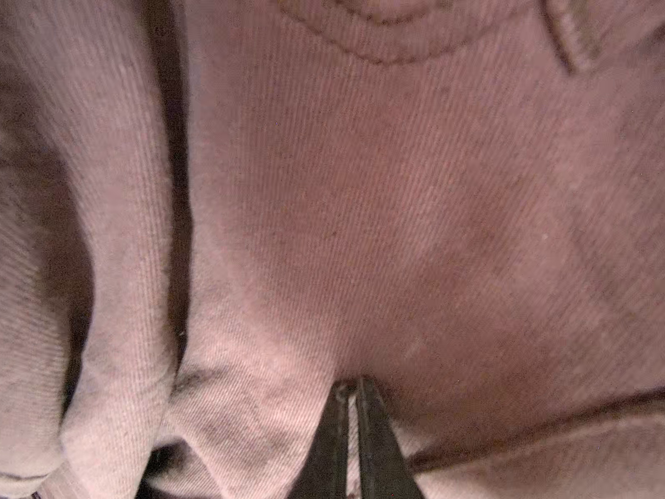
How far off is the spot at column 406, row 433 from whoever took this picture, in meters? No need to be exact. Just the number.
0.09

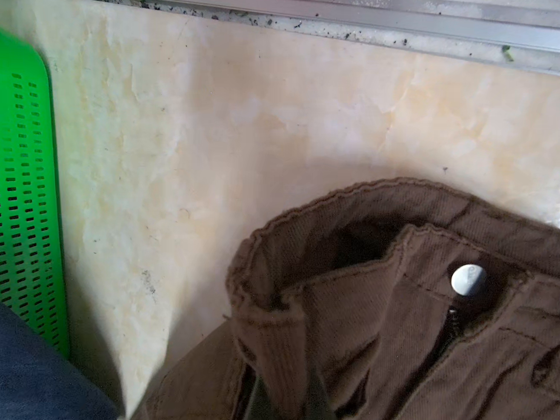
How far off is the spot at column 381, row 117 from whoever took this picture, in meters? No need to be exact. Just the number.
0.16

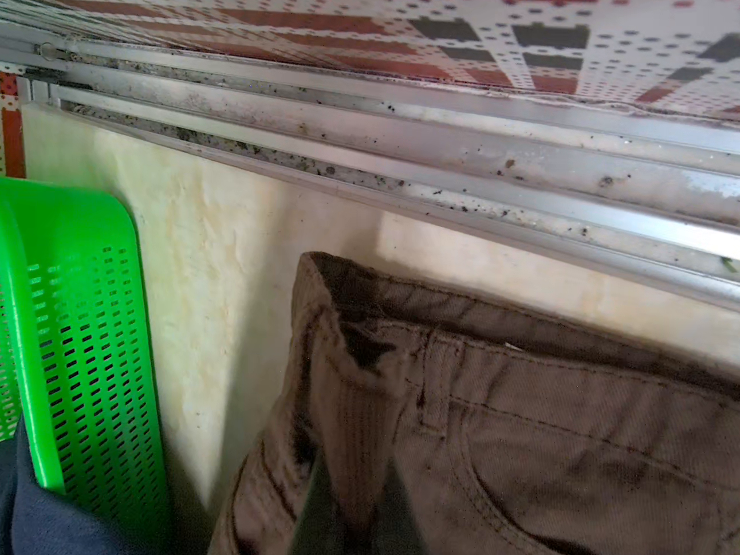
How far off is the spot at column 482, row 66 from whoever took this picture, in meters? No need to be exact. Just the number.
0.16

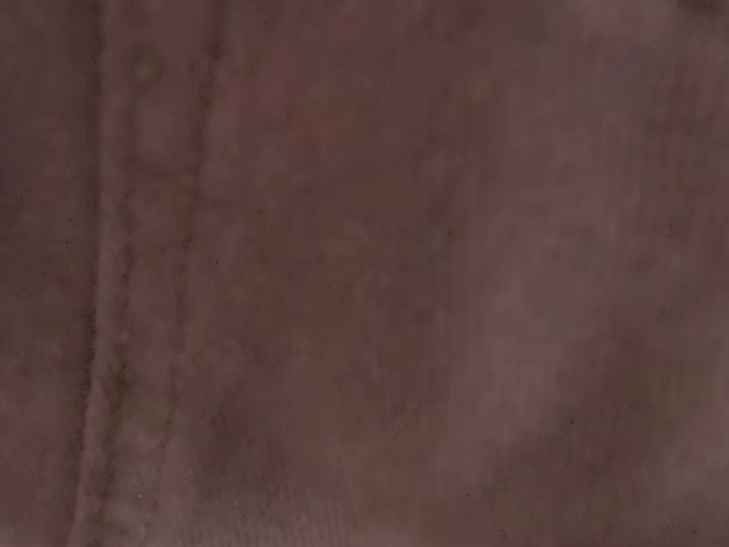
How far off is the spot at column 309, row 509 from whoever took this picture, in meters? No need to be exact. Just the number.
0.10

